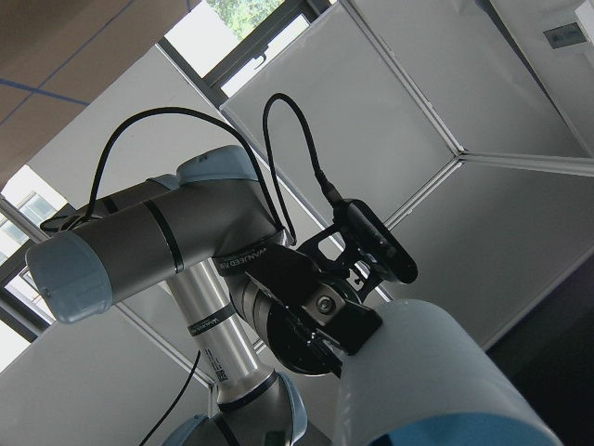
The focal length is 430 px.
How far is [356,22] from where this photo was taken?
1.34 m

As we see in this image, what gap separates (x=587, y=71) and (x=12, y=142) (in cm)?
287.7

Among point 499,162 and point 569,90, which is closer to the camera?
point 499,162

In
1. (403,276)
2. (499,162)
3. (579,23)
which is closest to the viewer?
(403,276)

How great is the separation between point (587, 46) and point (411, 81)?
62.26 inches

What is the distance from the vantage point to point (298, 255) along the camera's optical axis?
0.25m

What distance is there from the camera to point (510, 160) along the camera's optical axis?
1.24 m

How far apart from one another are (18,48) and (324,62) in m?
2.08

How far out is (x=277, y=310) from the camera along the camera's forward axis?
1.130ft

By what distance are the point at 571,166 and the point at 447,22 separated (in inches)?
79.67

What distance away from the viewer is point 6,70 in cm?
70.4

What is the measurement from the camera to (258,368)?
0.64 m

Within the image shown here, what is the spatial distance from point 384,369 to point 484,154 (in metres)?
1.34

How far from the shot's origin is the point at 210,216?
1.343ft

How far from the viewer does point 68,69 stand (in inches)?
35.31

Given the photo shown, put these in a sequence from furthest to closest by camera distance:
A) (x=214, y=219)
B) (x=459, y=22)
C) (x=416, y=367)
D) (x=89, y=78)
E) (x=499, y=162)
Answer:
1. (x=459, y=22)
2. (x=499, y=162)
3. (x=89, y=78)
4. (x=214, y=219)
5. (x=416, y=367)

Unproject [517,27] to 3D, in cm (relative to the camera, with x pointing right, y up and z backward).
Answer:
(139.2, 125.3, -272.2)

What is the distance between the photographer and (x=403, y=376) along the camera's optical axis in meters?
0.16

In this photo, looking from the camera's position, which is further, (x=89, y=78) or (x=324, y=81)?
(x=324, y=81)

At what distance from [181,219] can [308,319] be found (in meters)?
0.21

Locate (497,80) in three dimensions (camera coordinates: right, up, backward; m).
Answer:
(1.312, 0.954, -2.835)

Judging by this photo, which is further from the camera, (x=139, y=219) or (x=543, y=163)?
(x=543, y=163)

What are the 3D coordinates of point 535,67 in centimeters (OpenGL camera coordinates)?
(158.3, 105.3, -286.8)
